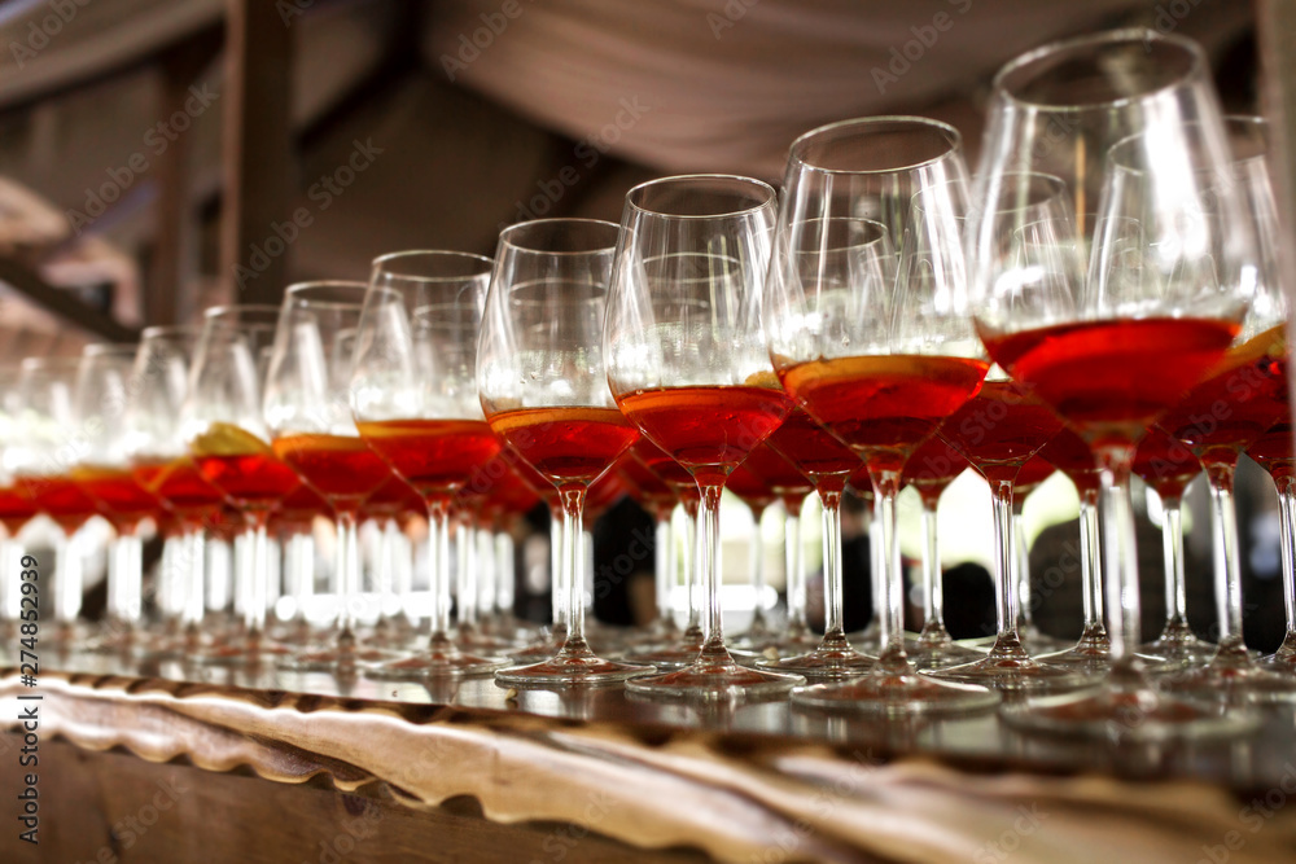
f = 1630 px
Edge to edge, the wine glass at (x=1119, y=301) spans 92 millimetres.
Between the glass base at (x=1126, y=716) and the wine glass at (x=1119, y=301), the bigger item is the wine glass.
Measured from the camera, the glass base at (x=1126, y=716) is 504 millimetres away.
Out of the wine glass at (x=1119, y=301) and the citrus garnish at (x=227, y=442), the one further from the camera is the citrus garnish.
